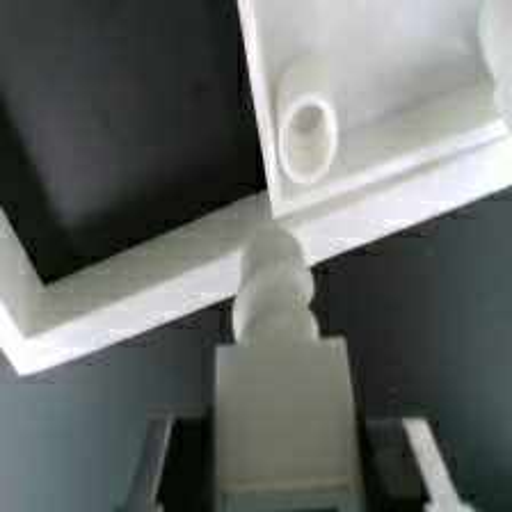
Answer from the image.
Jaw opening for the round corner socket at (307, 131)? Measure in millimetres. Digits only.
32

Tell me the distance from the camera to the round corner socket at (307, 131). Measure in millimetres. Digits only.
222

